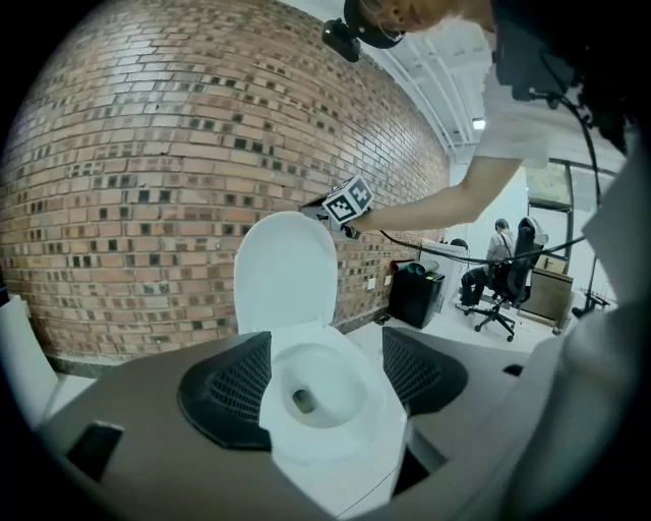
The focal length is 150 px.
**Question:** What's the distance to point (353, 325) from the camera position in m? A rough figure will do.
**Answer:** 1.18 m

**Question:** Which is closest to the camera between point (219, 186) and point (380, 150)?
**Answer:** point (219, 186)

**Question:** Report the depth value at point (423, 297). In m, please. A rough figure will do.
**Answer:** 1.20 m

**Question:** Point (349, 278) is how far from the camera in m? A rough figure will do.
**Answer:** 1.06 m

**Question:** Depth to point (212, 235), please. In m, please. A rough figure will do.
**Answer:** 0.53 m

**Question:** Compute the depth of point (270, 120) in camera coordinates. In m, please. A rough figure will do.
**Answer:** 0.55 m

